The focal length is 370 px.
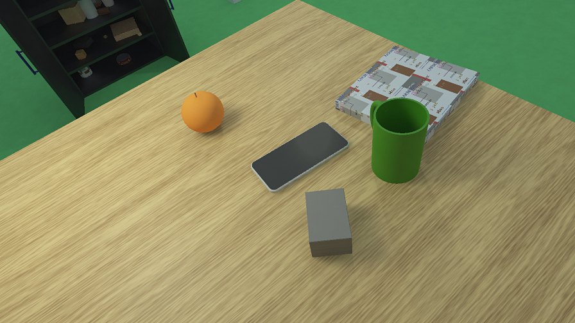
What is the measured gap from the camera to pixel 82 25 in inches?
80.49

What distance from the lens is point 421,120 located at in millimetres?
520

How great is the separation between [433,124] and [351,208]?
200 mm

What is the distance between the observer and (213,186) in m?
0.607

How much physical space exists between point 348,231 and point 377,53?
452 mm

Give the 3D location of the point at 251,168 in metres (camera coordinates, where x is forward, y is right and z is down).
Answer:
(0.619, -0.061, 0.012)

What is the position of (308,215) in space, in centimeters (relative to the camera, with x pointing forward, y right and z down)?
(49.4, 2.9, 7.2)

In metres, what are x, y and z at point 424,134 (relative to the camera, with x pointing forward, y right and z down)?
(0.495, 0.184, -0.036)

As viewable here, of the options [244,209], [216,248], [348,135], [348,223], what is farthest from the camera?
[348,135]

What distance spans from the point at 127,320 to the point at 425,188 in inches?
17.77

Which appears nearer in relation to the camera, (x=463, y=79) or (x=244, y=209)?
(x=244, y=209)

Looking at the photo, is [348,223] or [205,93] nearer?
[348,223]

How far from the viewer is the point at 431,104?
62.6 centimetres

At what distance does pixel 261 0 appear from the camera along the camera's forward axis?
2.657 meters

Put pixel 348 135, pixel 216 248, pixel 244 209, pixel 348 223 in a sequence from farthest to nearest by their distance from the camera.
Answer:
1. pixel 348 135
2. pixel 244 209
3. pixel 216 248
4. pixel 348 223

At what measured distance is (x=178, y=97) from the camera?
775mm

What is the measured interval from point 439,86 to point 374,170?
213 mm

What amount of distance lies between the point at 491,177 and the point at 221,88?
1.730 feet

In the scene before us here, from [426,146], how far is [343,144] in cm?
13.2

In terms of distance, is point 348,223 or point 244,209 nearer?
point 348,223

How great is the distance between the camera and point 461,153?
0.577 meters

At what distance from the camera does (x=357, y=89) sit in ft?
2.221

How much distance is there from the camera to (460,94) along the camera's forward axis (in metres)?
0.630
